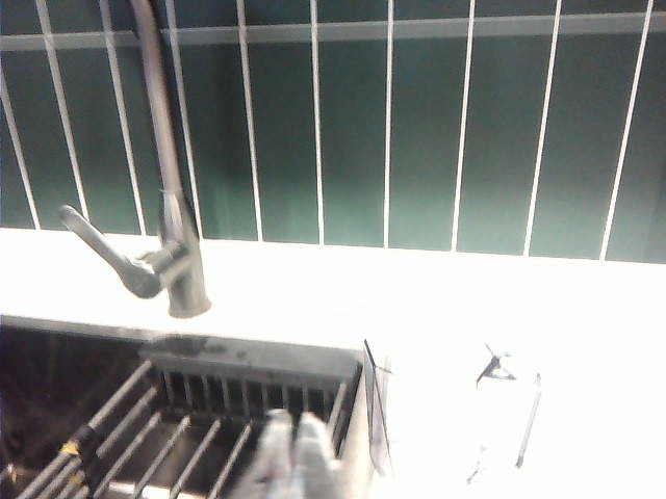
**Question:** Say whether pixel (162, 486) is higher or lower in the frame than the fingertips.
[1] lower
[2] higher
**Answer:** [1] lower

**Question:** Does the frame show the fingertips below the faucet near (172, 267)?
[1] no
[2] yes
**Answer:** [2] yes

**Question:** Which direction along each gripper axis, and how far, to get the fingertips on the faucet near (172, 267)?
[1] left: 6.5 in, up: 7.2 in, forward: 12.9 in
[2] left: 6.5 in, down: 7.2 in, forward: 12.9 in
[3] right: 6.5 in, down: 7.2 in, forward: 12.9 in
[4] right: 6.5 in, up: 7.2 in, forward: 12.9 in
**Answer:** [2] left: 6.5 in, down: 7.2 in, forward: 12.9 in

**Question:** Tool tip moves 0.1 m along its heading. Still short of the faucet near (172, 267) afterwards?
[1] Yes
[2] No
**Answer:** [1] Yes

